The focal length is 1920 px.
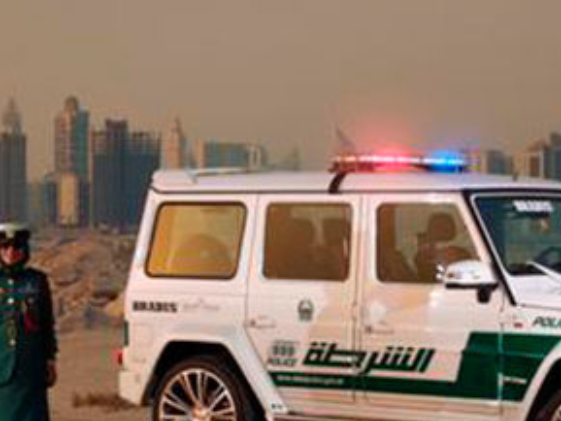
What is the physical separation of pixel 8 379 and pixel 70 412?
11051 millimetres

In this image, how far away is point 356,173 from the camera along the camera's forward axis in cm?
1496

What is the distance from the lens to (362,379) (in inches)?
571

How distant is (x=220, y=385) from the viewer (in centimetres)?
1522

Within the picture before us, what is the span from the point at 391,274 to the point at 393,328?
440 mm

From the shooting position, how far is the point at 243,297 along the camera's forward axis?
49.8 ft

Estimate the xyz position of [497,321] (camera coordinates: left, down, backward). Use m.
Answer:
(-1.56, 0.80, -13.83)

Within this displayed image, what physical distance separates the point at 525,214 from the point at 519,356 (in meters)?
1.35

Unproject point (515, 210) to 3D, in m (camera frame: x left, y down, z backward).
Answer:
(-1.77, 0.00, -14.53)

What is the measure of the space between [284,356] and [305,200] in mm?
1229

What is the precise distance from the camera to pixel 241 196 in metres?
15.4

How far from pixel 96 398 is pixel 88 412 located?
1.20m

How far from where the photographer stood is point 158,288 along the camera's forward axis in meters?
15.6

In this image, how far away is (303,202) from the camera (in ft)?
49.4

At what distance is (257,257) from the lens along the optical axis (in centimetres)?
1521

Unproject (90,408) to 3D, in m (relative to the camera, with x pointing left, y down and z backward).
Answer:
(2.46, 2.56, -24.64)

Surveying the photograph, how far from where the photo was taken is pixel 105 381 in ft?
105

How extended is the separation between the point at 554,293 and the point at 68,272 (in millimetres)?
56425
